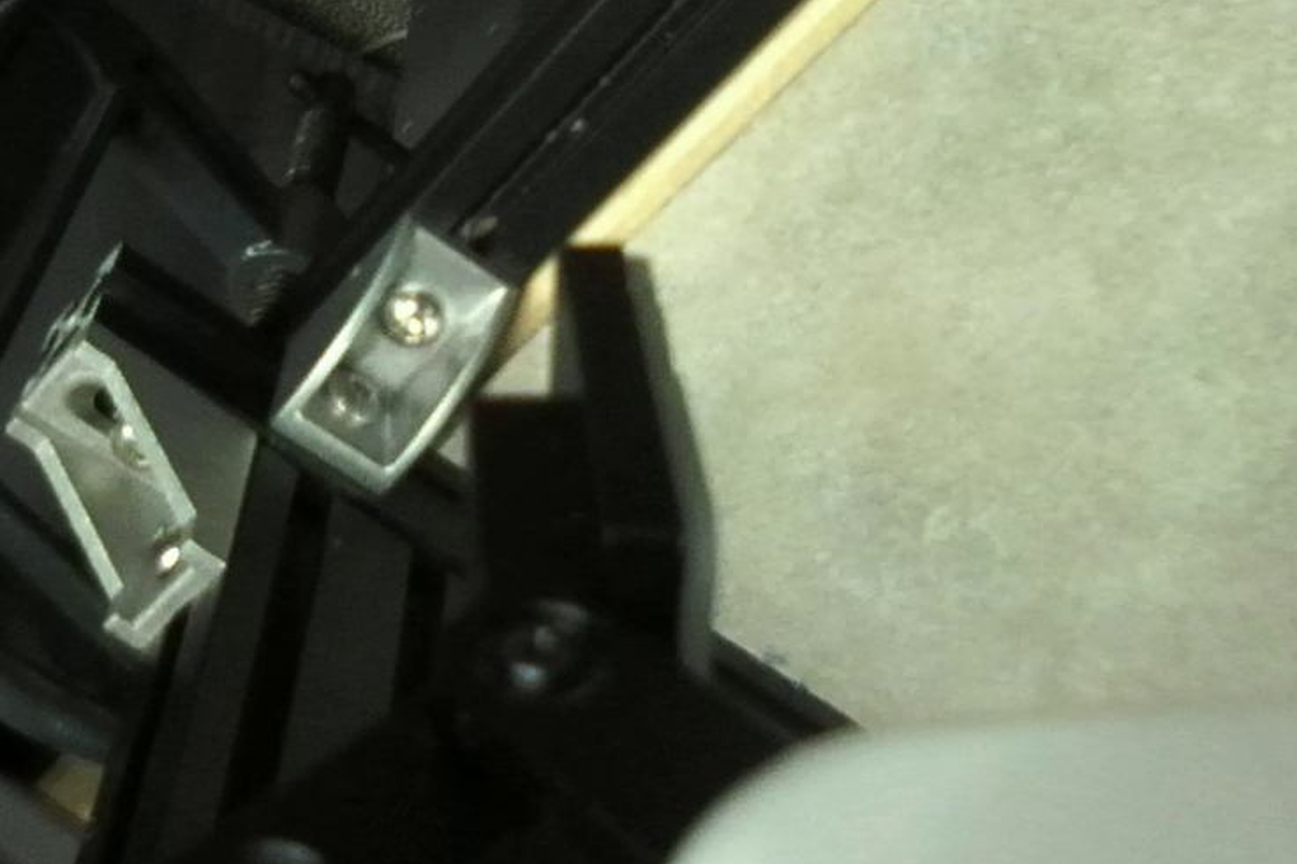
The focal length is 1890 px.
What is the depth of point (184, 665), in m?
0.227
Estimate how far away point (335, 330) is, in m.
0.258
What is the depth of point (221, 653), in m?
0.226
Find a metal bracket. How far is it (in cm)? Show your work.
Position in the image: (400, 341)
Endpoints: (316, 460), (465, 252)
Apparent span = √((465 - 316)² + (460 - 252)²) = 256 px
Physical span ≈ 3.5 cm
Depth = focal length · physical span / apparent span = 1890 · 3.5 / 256 = 25.8 cm
